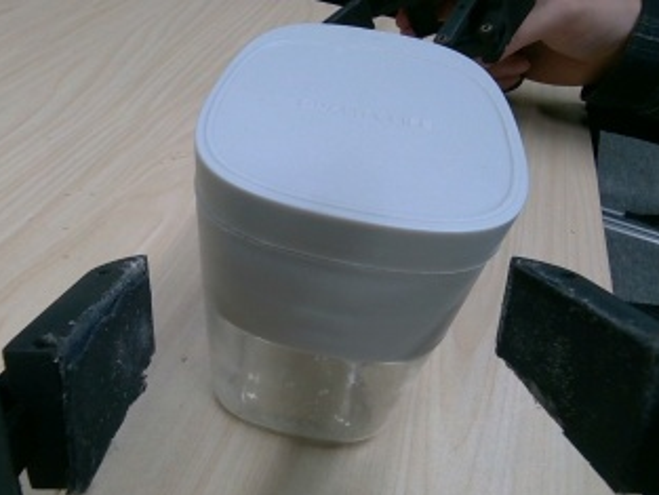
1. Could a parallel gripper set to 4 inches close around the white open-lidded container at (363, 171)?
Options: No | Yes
Yes
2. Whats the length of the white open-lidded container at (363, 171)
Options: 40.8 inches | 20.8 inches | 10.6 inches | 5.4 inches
5.4 inches
